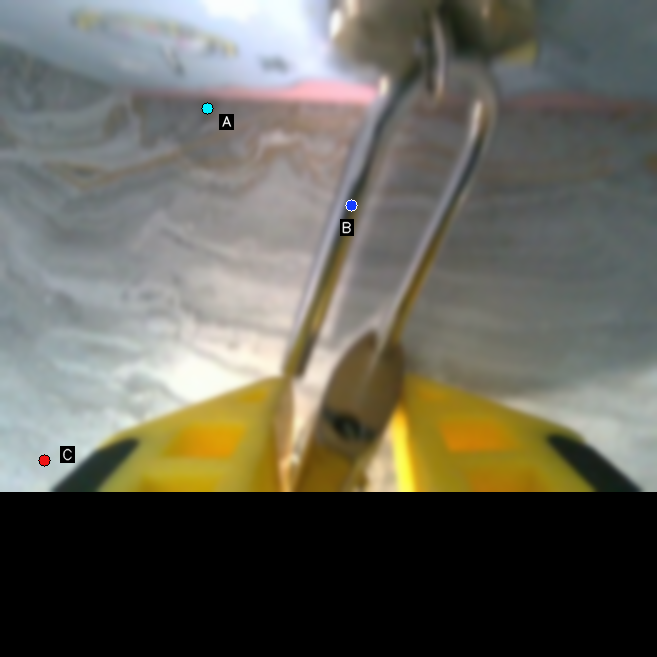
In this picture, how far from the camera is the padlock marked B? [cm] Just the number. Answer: 9.0
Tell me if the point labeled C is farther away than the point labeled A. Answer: Yep
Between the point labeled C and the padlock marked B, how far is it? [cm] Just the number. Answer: 12.5
